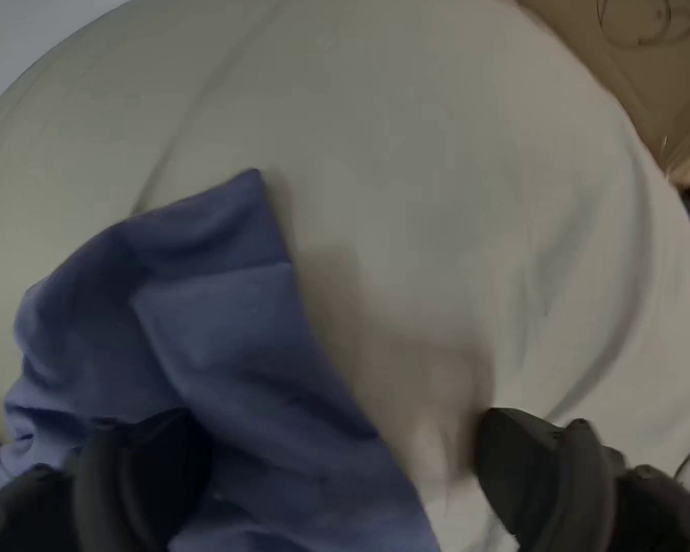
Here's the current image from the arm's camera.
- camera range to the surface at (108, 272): 91 millimeters.
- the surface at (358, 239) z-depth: 98 millimeters.
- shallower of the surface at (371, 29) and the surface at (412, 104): The surface at (412, 104).
